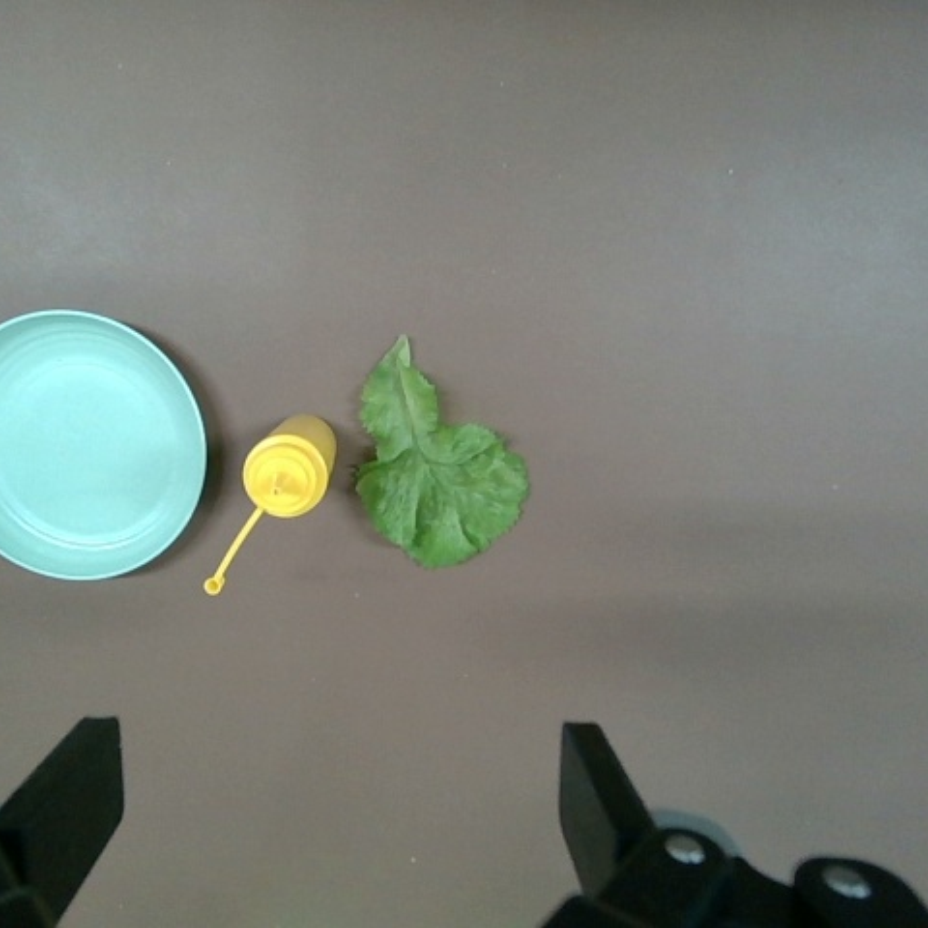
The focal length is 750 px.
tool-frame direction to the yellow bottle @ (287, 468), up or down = up
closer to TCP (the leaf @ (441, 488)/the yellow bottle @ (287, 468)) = the yellow bottle
